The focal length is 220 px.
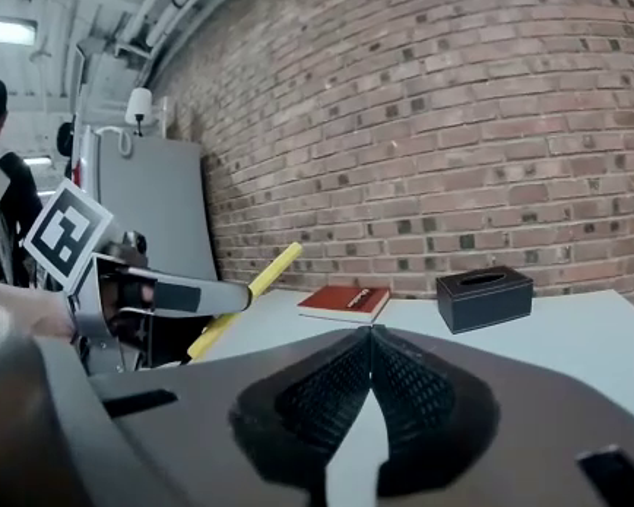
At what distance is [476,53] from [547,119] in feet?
0.874

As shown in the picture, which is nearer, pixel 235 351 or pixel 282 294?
pixel 235 351

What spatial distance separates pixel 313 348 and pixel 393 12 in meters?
0.879

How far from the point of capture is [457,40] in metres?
0.349

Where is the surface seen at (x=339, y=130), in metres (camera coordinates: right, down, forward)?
(0.058, -0.391, 0.640)

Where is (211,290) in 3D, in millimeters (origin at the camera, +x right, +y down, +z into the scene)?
(-87, 31, 184)

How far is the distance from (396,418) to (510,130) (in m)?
0.637

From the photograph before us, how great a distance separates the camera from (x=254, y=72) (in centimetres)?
80.2

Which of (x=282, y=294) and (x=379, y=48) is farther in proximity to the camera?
(x=282, y=294)

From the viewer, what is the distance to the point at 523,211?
0.392 meters

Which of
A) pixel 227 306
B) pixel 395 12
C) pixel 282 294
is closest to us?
pixel 227 306

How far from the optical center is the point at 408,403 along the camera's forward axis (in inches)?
3.16

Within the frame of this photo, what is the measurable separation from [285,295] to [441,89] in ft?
2.887

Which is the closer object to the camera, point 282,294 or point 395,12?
point 395,12

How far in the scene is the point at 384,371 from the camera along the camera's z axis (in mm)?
101

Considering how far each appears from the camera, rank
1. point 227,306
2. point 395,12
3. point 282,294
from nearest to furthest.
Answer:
point 227,306
point 395,12
point 282,294

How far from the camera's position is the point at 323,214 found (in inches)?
29.68

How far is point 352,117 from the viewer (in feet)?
1.974

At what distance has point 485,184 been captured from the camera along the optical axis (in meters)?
0.434

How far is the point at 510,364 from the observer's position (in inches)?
2.32

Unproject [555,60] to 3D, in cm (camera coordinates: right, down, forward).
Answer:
(58.0, -48.0, 21.0)

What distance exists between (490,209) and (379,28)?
0.671 m

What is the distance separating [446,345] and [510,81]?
670mm
